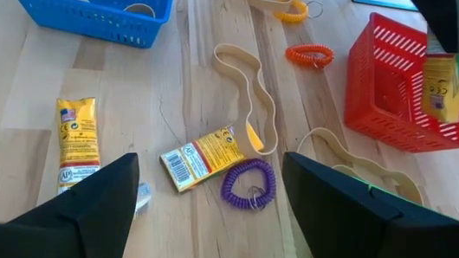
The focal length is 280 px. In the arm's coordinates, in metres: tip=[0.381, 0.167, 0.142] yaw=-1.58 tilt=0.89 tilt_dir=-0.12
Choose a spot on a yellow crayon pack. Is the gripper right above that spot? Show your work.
Yellow crayon pack: at (78, 144)
Going straight down, the gripper lands at: (178, 223)
Error right in the picture ≈ -0.088 m
Error up in the picture ≈ 0.054 m
Picture right, in the arm's axes = (cos(yaw), sin(yaw)) = (cos(-1.58), sin(-1.58)) = (-0.009, -1.000)
Picture up, in the arm's axes = (-sin(yaw), cos(yaw)) = (1.000, -0.009)
Move = error right · picture right + error up · picture up = -0.088 · (-0.009, -1.000) + 0.054 · (1.000, -0.009) = (0.055, 0.088) m
New position = tip + move = (0.381, 0.167) + (0.055, 0.088) = (0.436, 0.255) m
Distance to move = √(0.055² + 0.088²) = 0.104 m
Lined up (within 0.02 m)? 0.104 ≥ 0.02, so no
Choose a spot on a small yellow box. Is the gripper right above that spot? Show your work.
Small yellow box: at (202, 158)
Going straight down, the gripper lands at: (178, 223)
Error right in the picture ≈ 0.018 m
Error up in the picture ≈ 0.055 m
Picture right, in the arm's axes = (cos(yaw), sin(yaw)) = (cos(-1.58), sin(-1.58)) = (-0.009, -1.000)
Picture up, in the arm's axes = (-sin(yaw), cos(yaw)) = (1.000, -0.009)
Move = error right · picture right + error up · picture up = 0.018 · (-0.009, -1.000) + 0.055 · (1.000, -0.009) = (0.055, -0.018) m
New position = tip + move = (0.381, 0.167) + (0.055, -0.018) = (0.436, 0.149) m
Distance to move = √(0.055² + (-0.018)²) = 0.058 m
Lined up (within 0.02 m)? 0.058 ≥ 0.02, so no
